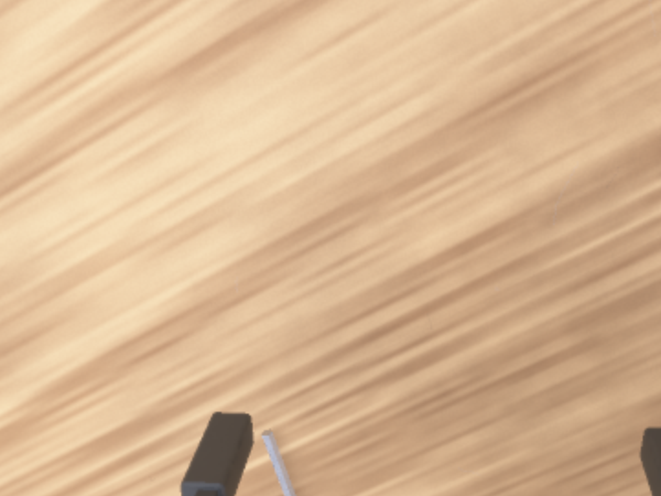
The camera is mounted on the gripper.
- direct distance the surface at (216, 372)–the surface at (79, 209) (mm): 63
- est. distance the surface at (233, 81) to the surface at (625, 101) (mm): 102
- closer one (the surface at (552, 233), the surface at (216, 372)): surface at (552, 233)
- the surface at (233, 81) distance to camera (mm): 200
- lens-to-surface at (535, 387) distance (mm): 225
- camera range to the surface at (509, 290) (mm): 213
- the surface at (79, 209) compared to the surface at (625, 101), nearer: surface at (625, 101)
